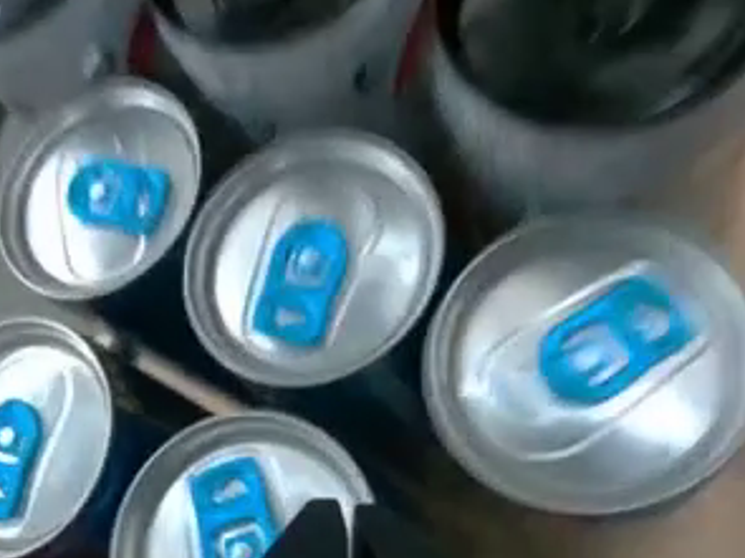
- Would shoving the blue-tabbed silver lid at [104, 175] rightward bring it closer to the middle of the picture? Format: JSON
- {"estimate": "yes"}
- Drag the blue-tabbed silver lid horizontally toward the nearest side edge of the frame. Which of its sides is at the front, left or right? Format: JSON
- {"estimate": "left"}
